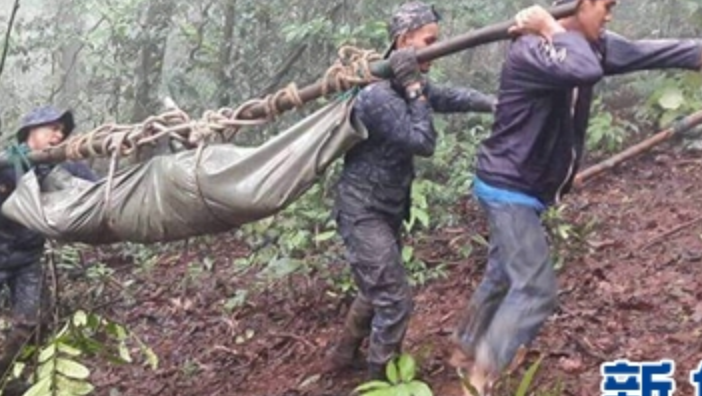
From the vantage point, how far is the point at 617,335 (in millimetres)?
4920

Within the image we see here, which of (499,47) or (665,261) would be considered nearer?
(665,261)

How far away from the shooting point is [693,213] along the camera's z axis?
6.60 meters

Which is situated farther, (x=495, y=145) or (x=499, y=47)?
(x=499, y=47)

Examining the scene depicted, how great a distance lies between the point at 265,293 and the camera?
664cm

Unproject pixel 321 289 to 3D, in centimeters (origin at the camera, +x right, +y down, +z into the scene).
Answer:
(-23, 70, 636)

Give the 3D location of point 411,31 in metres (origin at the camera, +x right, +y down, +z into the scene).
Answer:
(0.31, -0.87, 4.30)

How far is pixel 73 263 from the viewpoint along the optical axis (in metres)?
6.73

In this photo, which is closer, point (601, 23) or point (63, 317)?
point (601, 23)

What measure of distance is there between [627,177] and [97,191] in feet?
16.4

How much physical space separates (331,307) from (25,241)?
2.20m

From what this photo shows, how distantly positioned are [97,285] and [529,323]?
13.8ft

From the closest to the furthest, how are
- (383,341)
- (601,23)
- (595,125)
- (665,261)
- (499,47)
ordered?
(601,23)
(383,341)
(665,261)
(595,125)
(499,47)

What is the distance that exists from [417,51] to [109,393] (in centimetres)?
306

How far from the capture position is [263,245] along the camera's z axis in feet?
24.7

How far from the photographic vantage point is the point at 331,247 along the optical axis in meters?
6.81

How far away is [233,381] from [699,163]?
187 inches

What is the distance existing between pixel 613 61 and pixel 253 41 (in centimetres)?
561

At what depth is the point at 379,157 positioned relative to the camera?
4434 millimetres

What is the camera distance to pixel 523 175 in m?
3.95

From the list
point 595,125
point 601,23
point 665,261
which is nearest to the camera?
point 601,23

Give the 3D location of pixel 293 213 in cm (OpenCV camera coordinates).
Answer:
(-53, 14, 749)

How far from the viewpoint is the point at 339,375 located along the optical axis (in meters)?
4.92
